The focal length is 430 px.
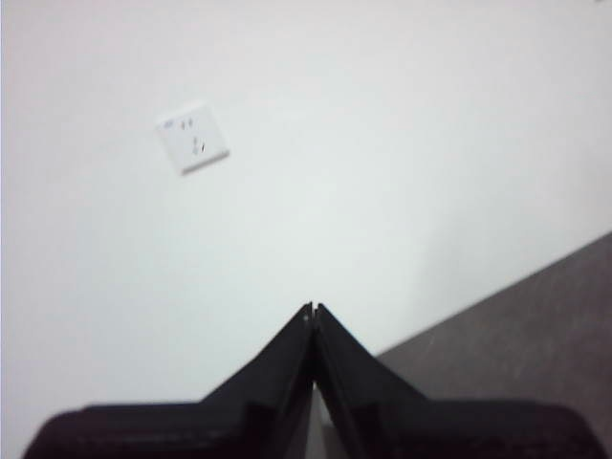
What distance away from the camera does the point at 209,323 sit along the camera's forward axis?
0.80m

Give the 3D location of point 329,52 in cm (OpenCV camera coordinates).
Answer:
(3.0, -33.5, 81.9)

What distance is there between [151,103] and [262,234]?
0.31 meters

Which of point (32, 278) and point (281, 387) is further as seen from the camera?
point (32, 278)

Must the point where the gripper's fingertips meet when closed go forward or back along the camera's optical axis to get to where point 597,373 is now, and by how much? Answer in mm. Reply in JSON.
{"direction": "forward", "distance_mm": 456}

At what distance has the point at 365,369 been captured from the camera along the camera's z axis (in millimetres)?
90

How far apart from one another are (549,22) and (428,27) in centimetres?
25.6

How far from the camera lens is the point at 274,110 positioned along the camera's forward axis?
0.81 meters

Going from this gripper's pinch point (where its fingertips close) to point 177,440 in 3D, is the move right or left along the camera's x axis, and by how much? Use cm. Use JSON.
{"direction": "left", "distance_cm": 1.6}

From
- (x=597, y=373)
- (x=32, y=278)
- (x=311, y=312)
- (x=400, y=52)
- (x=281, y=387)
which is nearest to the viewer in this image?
(x=281, y=387)

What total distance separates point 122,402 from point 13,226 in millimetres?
362

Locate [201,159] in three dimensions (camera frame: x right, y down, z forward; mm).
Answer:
(-205, -130, 796)

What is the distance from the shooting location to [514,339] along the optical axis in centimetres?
72.3

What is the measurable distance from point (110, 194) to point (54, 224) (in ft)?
0.35

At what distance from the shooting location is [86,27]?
2.473 ft

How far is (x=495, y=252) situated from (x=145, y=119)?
0.72 m

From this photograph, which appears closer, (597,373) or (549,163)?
(597,373)

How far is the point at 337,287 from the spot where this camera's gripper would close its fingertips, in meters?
0.71

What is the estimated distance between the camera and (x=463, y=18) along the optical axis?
2.790ft

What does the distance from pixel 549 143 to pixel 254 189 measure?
1.978ft

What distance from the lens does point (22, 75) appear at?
0.75 meters

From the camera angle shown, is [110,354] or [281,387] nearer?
[281,387]

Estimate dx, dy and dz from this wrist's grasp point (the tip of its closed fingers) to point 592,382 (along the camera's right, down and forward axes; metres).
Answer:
(0.369, 0.176, 0.444)

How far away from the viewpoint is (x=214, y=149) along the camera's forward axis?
799 millimetres

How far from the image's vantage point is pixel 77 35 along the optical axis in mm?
753

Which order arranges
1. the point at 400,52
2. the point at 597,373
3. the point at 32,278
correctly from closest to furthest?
the point at 597,373 → the point at 32,278 → the point at 400,52

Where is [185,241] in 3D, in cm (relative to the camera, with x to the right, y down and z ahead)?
(-23.5, 2.0, 79.5)
